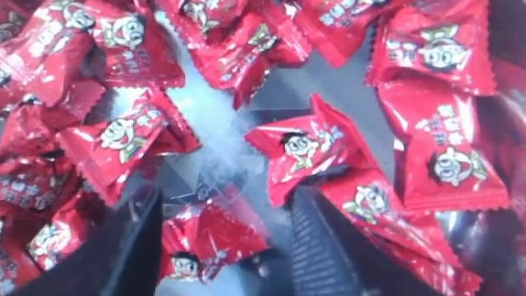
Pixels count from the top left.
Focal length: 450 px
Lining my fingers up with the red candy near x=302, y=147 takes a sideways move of 0.024 m right.
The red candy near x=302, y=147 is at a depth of 0.146 m.
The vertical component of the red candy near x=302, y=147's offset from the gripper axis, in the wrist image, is 0.006 m up.
